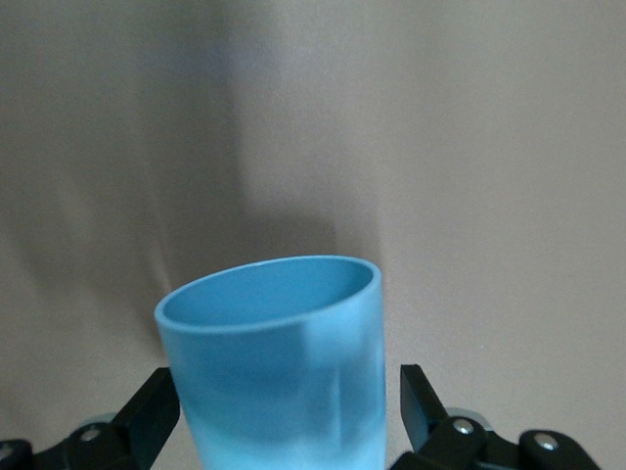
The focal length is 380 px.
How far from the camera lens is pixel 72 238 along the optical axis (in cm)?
16.3

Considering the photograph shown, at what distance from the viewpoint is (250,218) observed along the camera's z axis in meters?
0.170

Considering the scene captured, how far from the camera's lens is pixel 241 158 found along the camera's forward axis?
0.170 metres

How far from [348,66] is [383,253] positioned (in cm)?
9.0

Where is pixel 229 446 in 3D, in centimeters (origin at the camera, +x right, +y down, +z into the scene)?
(-2.6, 6.5, 11.6)

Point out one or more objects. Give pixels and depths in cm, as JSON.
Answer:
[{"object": "cup", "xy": [279, 377], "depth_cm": 11.1}]

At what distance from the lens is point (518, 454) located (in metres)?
0.099

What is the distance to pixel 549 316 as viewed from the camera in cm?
20.3

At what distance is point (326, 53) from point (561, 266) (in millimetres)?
165

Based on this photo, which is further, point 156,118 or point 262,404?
point 156,118

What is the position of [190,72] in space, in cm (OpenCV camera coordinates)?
(-5.6, -7.2, 16.7)

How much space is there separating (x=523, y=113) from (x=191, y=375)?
0.638 ft

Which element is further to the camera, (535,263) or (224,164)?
(535,263)

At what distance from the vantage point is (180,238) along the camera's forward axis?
169 millimetres

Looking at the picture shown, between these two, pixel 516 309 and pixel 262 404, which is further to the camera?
pixel 516 309

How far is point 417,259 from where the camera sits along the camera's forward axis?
0.185m

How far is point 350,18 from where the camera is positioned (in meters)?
0.172

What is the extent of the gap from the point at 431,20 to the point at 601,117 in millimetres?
107
